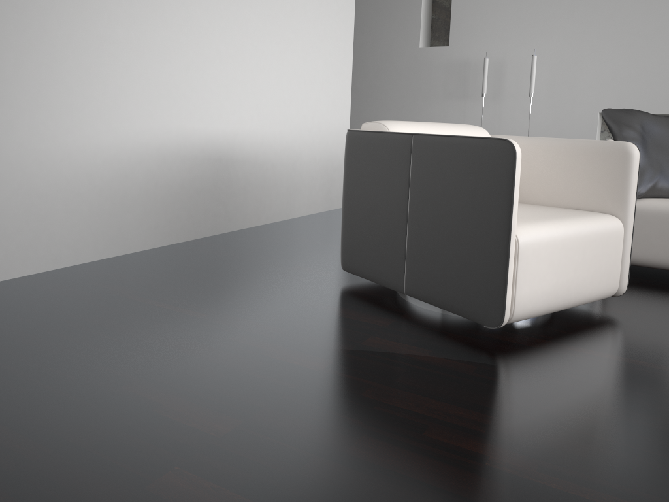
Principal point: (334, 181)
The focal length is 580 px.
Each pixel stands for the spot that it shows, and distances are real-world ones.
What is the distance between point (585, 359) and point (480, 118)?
4.04 meters

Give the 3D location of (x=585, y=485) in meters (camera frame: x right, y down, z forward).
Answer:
(0.49, 0.59, 1.12)

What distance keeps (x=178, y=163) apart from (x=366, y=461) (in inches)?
87.3

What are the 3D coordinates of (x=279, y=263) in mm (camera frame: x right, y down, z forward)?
(-268, 393, 2788)

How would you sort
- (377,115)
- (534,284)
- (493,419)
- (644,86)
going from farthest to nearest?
(377,115), (644,86), (534,284), (493,419)

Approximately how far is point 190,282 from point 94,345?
0.70m

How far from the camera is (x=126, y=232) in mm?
2828

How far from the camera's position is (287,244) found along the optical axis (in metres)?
3.21

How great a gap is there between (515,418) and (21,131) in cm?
209

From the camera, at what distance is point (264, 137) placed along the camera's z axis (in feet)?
12.2

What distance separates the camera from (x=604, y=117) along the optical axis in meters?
2.94

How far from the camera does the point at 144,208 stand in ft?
9.55

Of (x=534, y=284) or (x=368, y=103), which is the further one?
(x=368, y=103)

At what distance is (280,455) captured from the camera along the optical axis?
1182mm

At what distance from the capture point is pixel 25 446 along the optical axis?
118cm

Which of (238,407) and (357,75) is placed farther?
(357,75)

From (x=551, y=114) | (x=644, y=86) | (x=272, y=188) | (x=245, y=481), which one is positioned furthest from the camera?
(x=551, y=114)

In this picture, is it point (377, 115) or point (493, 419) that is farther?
point (377, 115)

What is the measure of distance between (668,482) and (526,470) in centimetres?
28

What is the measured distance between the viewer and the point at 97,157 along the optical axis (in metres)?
2.64

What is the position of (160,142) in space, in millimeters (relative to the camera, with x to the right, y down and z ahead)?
(-898, -205, 2965)

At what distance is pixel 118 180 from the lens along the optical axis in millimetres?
2759

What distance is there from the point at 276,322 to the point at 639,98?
4.20 m
